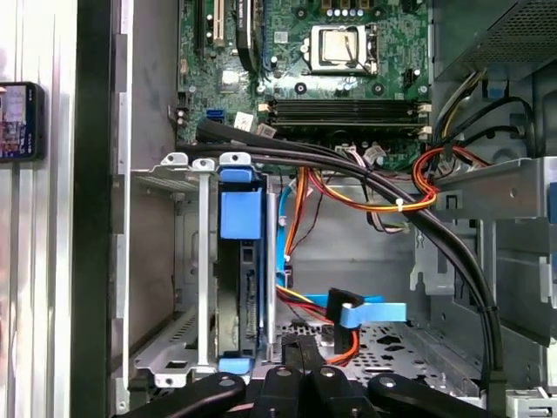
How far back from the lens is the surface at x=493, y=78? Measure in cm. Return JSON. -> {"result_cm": 33}
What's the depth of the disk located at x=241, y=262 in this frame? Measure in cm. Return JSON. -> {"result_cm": 19}
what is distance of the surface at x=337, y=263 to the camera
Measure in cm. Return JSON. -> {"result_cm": 34}
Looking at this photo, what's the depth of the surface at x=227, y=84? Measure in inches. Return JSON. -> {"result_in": 13}
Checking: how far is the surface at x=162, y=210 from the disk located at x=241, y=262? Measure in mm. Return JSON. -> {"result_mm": 143}
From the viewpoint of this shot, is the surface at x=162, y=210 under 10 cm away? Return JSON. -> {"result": false}
